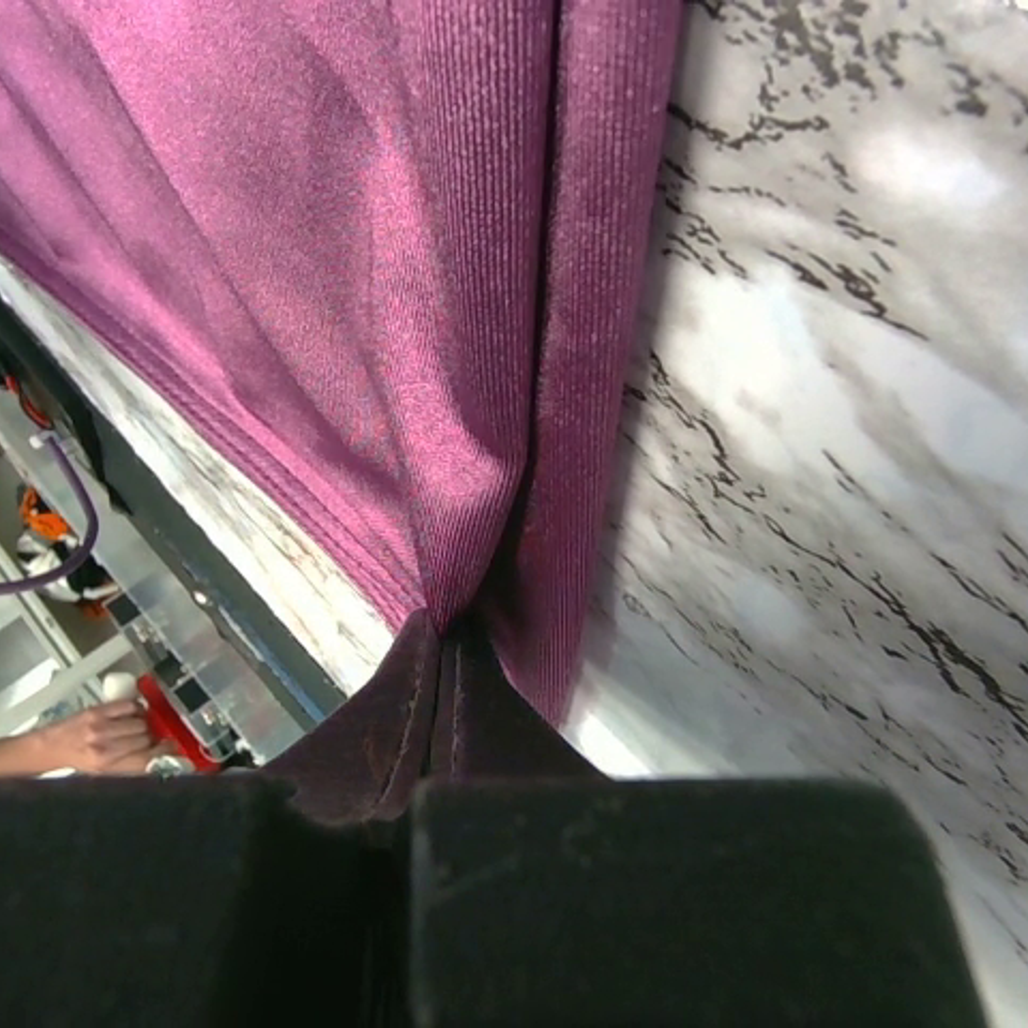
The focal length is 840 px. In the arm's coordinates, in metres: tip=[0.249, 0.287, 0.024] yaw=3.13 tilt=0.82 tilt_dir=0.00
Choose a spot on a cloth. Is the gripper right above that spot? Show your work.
Cloth: at (352, 223)
Going straight down, the gripper lands at: (490, 596)
Gap right in the picture ≈ -0.023 m
Gap up in the picture ≈ 0.067 m
Picture right, in the arm's axes = (cos(yaw), sin(yaw)) = (cos(3.13), sin(3.13)) = (-1.000, 0.012)
Picture up, in the arm's axes = (-sin(yaw), cos(yaw)) = (-0.012, -1.000)
Move = gap right · picture right + gap up · picture up = -0.023 · (-1.000, 0.012) + 0.067 · (-0.012, -1.000) = (0.022, -0.067) m
New position = tip + move = (0.249, 0.287) + (0.022, -0.067) = (0.271, 0.220) m
Length of the move = √(0.022² + (-0.067)²) = 0.071 m
Lined up (within 0.02 m)? 0.071 ≥ 0.02, so no
